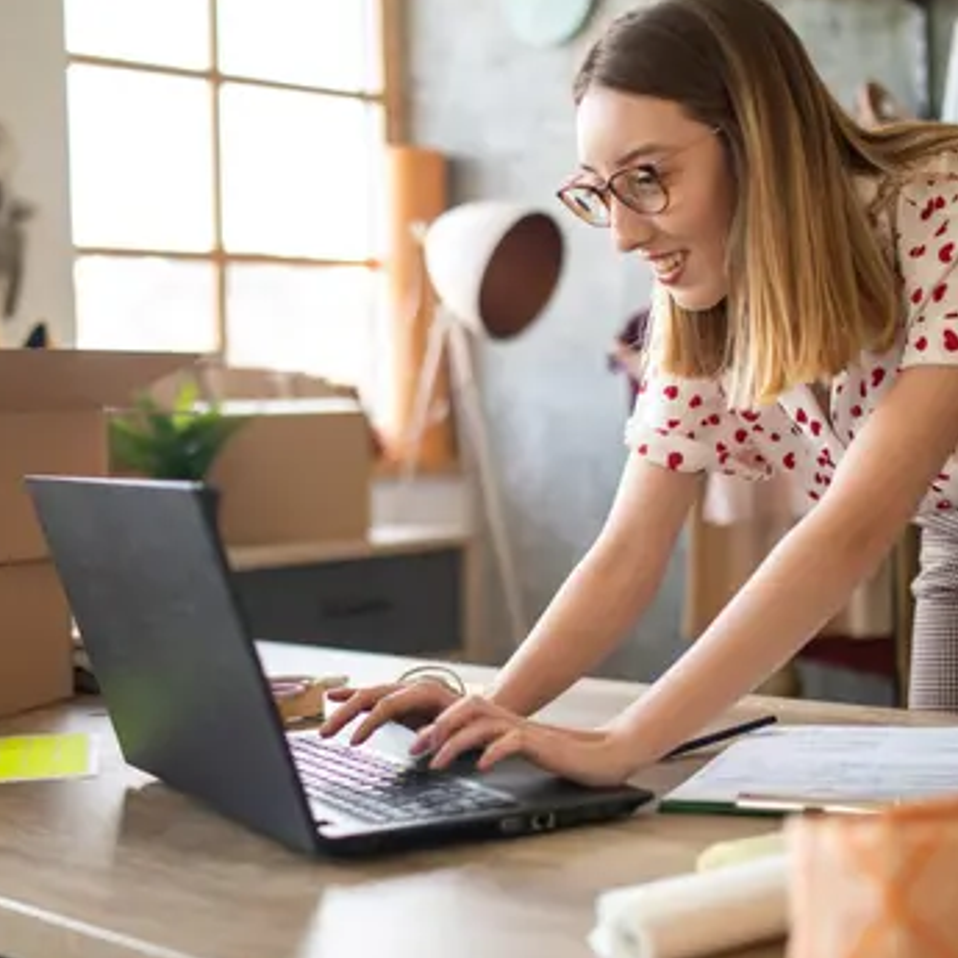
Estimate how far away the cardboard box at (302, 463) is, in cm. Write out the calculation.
Edge pixels: (210, 471), (374, 471)
Physical size across the line of sight ≈ 32.2 cm
Size in pixels = 374 - 210 = 164 px
Focal length ≈ 1720 px
Depth = focal length * physical size / size in pixels = 1720 * 32.2 / 164 = 337.7 cm
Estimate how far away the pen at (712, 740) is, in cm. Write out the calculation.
Edge pixels: (662, 757), (777, 720)
Physical size across the line of sight ≈ 9.5 cm
Size in pixels = sqrt((777 - 662)^2 + (757 - 720)^2) = 121 px
Depth = focal length * physical size / size in pixels = 1720 * 9.5 / 121 = 135.0 cm
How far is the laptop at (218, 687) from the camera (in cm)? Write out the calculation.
Edge pixels: (28, 482), (533, 834)
Physical size across the line of sight ≈ 39.0 cm
Size in pixels = sqrt((533 - 28)^2 + (834 - 482)^2) = 616 px
Depth = focal length * physical size / size in pixels = 1720 * 39.0 / 616 = 108.9 cm
